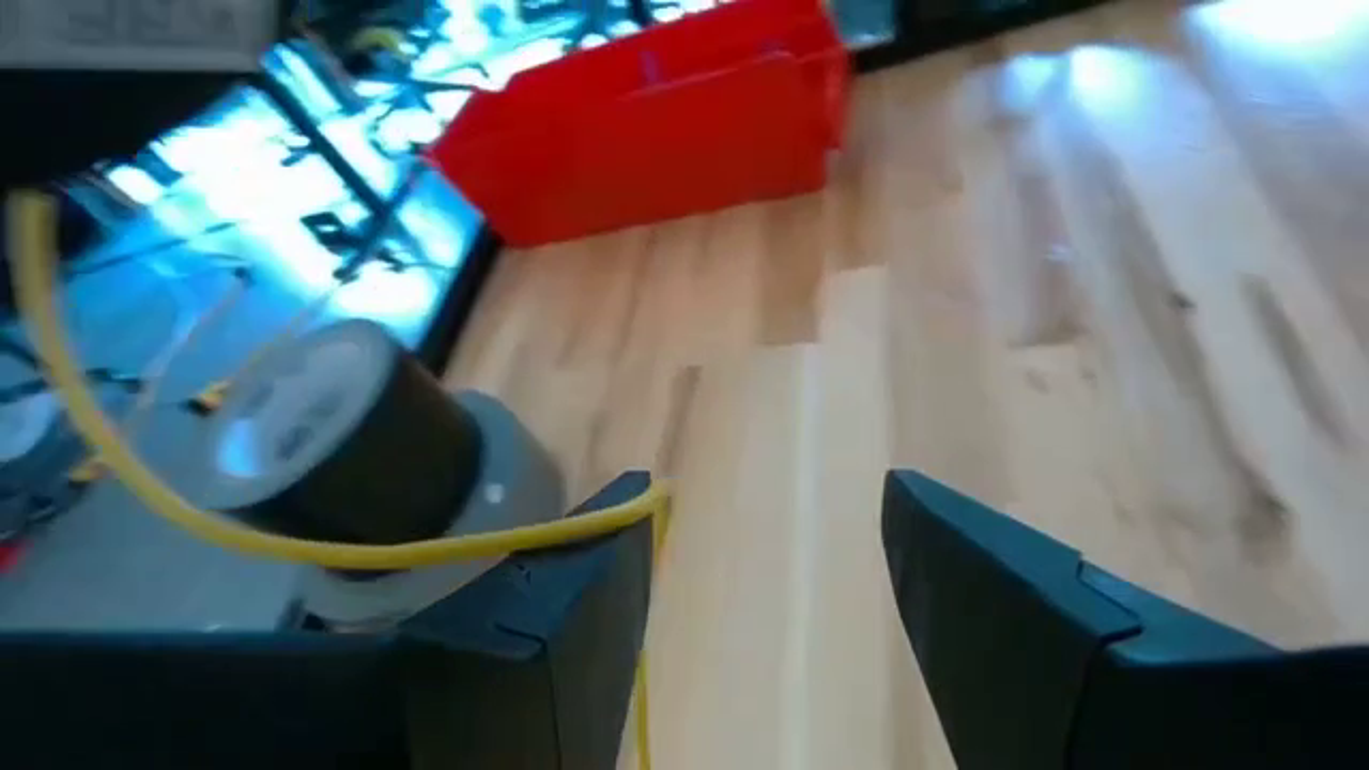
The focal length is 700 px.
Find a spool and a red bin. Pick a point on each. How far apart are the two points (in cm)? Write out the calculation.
Spool: pixel (354, 456), depth ≈ 28.7 cm
Red bin: pixel (677, 125), depth ≈ 45.3 cm
Difference across the image ≈ 24.1 cm
Depth difference = 45.3 - 28.7 = 16.6 cm
Total distance = √(difference across the image² + depth difference²) = √(24.1² + 16.6²) = 29.3 cm
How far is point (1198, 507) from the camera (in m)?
0.260
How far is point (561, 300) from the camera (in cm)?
51.2
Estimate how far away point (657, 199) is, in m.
0.510
